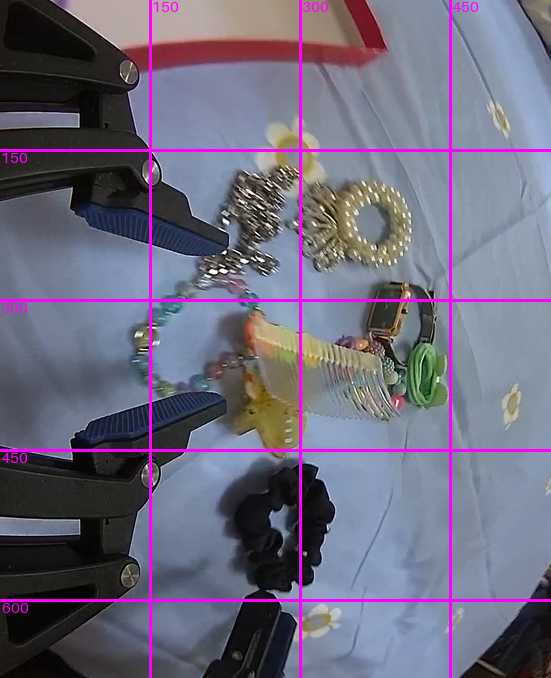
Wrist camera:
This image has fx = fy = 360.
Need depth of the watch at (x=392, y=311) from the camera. 21.4 centimeters
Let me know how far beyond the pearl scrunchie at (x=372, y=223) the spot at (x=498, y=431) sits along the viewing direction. 10.1 centimeters
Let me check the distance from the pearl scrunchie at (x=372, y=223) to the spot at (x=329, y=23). 16.6 centimeters
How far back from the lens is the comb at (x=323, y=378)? 15.0 centimeters
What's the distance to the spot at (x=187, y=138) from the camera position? 15.6 centimeters
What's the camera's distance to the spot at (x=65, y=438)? 13.7 centimeters
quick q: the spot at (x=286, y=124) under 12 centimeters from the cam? No
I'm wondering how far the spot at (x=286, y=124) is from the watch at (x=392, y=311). 13.3 centimeters
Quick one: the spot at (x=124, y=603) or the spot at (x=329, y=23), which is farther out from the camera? The spot at (x=329, y=23)
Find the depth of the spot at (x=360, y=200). 19.8 centimeters
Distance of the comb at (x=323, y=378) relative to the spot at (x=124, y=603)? 17.4 centimeters
